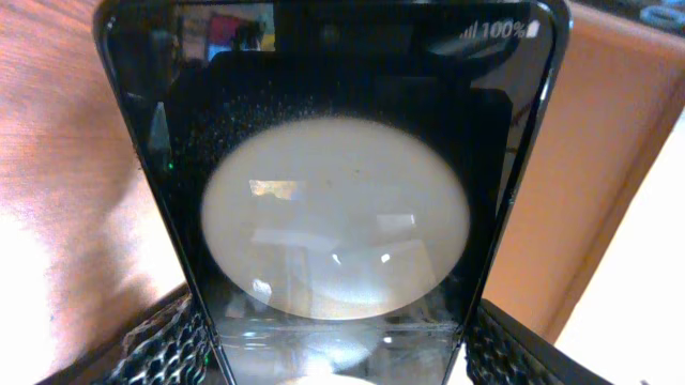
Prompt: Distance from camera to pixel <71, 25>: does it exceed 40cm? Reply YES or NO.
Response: NO

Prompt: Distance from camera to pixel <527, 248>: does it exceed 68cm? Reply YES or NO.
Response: YES

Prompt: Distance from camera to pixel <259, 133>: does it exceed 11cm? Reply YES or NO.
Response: NO

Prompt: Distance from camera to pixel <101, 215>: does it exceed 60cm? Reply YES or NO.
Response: NO

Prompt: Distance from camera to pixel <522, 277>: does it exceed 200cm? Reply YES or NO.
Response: NO

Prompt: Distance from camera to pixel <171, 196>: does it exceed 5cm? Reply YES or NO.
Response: YES

